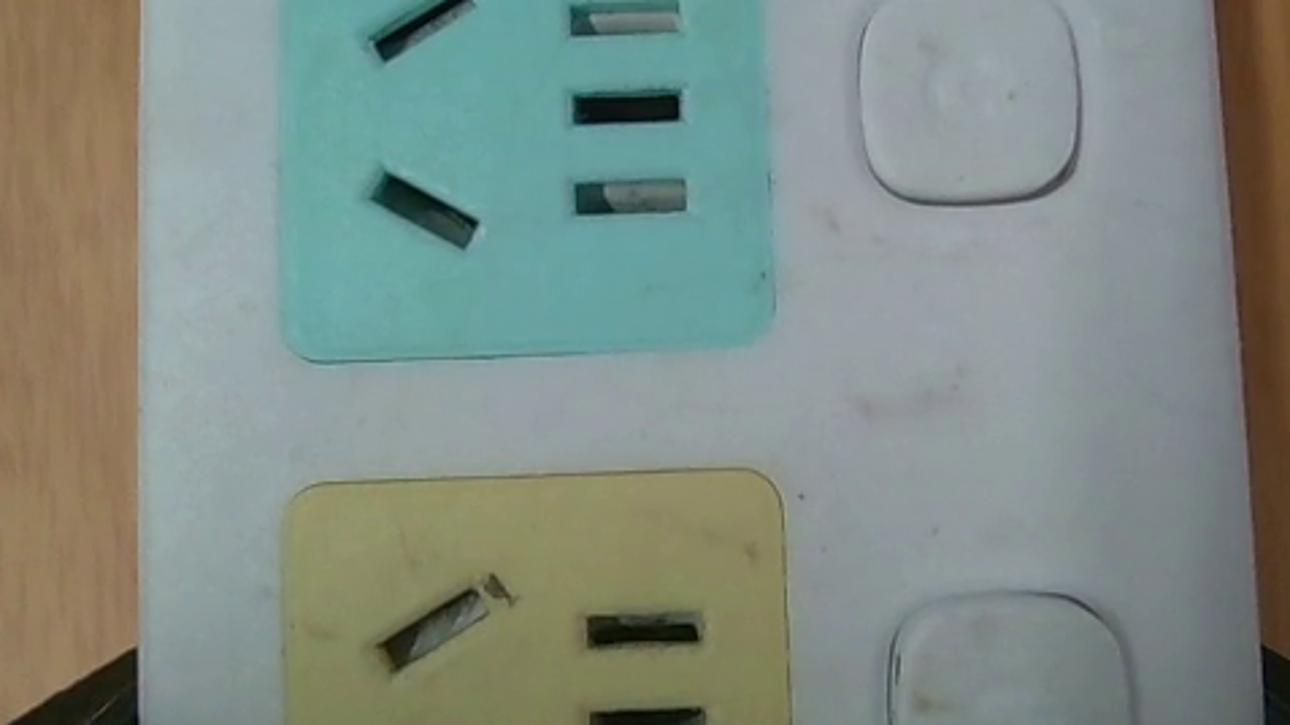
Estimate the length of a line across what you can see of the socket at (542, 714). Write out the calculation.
True span ≈ 3.3 cm
Edge pixels: (289, 719), (789, 711)
Apparent span = √((789 − 289)² + (719 − 711)²) = 500 px
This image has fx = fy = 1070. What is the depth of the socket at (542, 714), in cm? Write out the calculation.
Depth = focal length × true span / apparent span = 1070 × 3.3 / 500 = 7.1 cm
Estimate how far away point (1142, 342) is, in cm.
7.2
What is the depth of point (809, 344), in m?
0.071
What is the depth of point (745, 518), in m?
0.070
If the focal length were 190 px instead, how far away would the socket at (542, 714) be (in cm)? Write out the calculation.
Depth = focal length × true span / apparent span = 190 × 3.3 / 500 = 1.3 cm
